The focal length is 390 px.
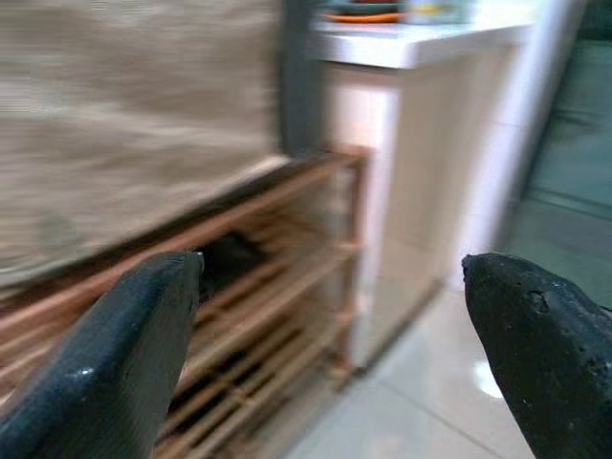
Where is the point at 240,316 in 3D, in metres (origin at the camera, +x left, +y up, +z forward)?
(0.095, -0.138, 0.582)

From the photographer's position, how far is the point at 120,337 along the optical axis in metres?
0.062

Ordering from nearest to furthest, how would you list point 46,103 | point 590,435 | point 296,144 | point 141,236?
point 590,435, point 46,103, point 141,236, point 296,144

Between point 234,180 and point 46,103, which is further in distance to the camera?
point 234,180

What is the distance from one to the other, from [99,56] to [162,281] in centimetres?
29.0

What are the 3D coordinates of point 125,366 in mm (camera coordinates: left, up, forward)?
(28, -23, 61)

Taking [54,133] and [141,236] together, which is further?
[141,236]

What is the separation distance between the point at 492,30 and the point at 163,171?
28.04 inches

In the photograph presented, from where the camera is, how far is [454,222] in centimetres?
103.3

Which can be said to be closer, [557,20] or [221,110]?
[221,110]

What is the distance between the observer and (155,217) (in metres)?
0.378

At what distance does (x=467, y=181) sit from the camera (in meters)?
0.975

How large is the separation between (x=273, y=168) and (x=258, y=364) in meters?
0.417

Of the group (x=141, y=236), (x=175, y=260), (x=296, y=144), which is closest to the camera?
(x=175, y=260)

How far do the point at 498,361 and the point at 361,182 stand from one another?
60.1 centimetres

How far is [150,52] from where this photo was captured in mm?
320

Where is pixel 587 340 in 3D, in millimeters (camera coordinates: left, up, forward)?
(-46, -19, 62)

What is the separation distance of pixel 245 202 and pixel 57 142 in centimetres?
21.1

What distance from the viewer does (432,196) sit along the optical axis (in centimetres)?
85.2

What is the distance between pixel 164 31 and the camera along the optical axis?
322mm

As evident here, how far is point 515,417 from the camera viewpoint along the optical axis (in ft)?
0.262

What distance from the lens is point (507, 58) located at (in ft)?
2.792

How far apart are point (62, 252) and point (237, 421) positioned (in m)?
0.487
